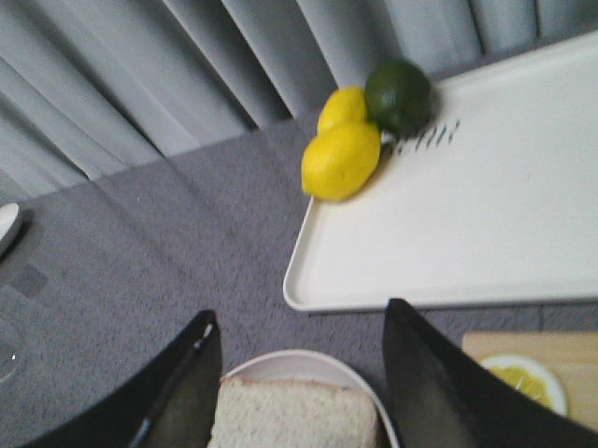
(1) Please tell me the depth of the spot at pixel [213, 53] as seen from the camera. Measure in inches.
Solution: It's about 24.0 inches away.
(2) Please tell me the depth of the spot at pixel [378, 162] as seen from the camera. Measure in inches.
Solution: It's about 18.9 inches away.
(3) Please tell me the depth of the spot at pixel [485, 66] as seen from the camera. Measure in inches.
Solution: It's about 19.7 inches away.
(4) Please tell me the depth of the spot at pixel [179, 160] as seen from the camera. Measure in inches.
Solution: It's about 29.6 inches away.
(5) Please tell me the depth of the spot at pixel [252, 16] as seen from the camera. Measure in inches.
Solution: It's about 22.2 inches away.
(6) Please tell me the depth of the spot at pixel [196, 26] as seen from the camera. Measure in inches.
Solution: It's about 23.0 inches away.
